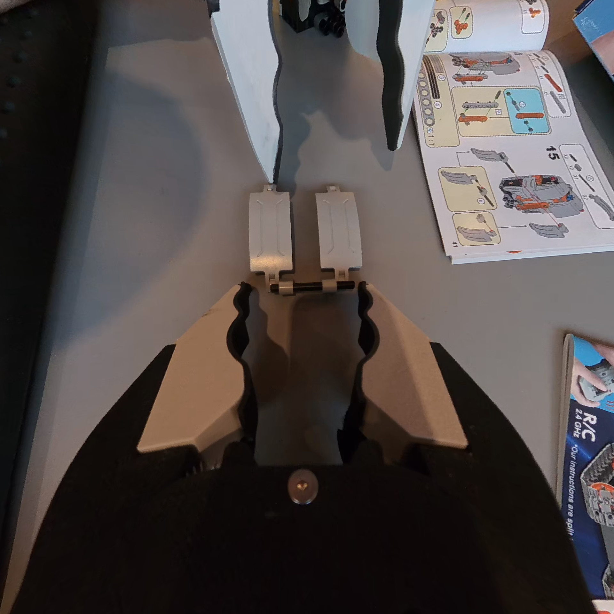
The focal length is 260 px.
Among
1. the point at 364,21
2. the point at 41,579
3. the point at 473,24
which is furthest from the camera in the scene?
the point at 473,24

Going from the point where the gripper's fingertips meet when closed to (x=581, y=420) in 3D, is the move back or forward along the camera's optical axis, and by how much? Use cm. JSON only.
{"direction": "back", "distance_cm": 2.1}

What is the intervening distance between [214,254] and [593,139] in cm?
28.7

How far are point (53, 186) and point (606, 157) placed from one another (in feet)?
1.227

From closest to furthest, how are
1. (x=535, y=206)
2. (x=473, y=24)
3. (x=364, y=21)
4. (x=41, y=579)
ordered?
(x=41, y=579) < (x=364, y=21) < (x=535, y=206) < (x=473, y=24)

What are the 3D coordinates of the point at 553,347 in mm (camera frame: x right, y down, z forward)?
(141, 23, 147)

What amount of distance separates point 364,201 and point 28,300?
20.1 cm

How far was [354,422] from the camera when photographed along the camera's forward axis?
0.133m

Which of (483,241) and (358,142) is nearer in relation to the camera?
(483,241)

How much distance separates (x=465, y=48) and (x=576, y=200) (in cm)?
15.5

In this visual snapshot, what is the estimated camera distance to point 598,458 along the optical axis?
5.04 inches

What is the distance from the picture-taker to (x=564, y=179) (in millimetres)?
179

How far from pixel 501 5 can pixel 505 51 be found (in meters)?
0.034

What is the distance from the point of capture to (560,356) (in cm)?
14.6

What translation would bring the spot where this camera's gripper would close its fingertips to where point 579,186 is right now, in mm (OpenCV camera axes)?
(190, -70, 25)

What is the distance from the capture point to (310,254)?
16.2 centimetres

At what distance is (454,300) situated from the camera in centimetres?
15.5

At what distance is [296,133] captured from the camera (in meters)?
0.189

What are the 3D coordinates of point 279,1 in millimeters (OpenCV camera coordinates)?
(-23, -262, 221)

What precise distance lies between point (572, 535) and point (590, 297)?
0.128 m

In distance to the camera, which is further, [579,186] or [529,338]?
[579,186]

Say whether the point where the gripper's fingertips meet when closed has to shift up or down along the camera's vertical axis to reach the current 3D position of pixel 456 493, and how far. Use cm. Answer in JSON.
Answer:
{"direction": "down", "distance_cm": 5.1}

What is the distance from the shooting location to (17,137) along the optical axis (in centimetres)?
15.8

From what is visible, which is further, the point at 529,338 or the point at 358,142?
the point at 358,142

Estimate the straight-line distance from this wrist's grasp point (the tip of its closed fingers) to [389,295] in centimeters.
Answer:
5.2

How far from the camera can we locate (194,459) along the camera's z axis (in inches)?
2.44

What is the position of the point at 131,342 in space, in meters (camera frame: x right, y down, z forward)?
(-0.098, 0.020, 0.144)
